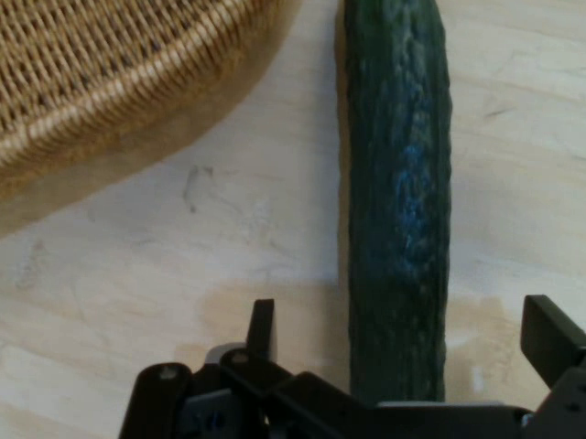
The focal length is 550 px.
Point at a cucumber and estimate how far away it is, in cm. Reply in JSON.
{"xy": [399, 101], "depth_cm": 19.4}
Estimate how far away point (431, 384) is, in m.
0.186
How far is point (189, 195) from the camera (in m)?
0.248
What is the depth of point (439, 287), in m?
0.189
